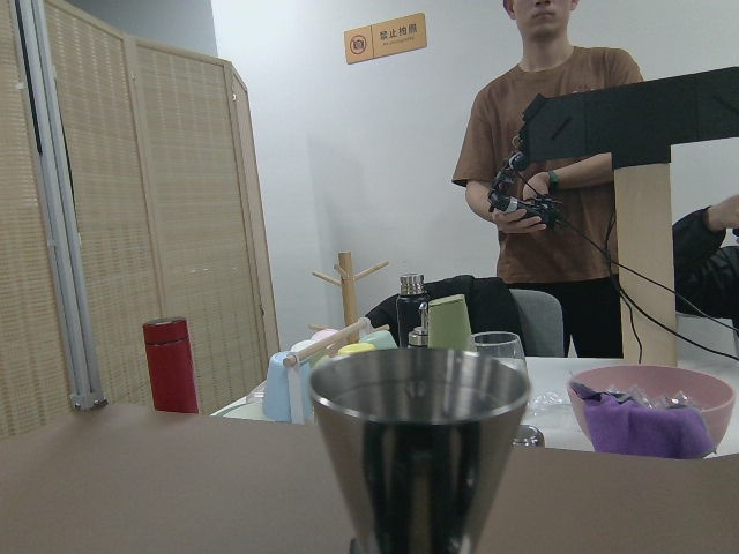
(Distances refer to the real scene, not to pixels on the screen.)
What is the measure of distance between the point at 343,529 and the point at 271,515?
0.071 metres

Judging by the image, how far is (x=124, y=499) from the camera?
0.519 meters

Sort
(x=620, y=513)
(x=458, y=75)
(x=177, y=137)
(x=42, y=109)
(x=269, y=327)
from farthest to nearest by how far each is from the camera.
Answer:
(x=458, y=75) → (x=269, y=327) → (x=177, y=137) → (x=42, y=109) → (x=620, y=513)

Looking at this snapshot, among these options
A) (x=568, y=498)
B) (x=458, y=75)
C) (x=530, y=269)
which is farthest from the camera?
(x=458, y=75)

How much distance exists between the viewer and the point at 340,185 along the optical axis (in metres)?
2.717

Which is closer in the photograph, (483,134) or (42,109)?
(42,109)

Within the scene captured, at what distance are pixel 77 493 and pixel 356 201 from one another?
2.260 meters

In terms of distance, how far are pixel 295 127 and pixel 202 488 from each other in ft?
8.008

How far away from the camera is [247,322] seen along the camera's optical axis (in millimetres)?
1985

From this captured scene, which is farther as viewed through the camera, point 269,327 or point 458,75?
point 458,75

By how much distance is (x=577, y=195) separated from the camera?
1439 mm

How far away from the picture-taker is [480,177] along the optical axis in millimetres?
1591

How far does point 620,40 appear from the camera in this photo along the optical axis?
219.0cm

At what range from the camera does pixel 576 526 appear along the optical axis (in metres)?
0.407

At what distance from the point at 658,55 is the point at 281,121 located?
1.735m

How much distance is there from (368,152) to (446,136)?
387 millimetres

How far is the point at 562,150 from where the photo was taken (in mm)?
1060

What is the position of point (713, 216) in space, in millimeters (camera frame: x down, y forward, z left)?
(-134, 1123, -719)

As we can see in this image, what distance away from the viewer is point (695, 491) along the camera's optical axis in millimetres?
436

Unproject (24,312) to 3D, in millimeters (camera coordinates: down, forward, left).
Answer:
(73, 1216, 785)

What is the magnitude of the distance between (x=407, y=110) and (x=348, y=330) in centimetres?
192.0

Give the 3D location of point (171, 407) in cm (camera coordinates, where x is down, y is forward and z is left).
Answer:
(19.2, 80.7, 29.8)
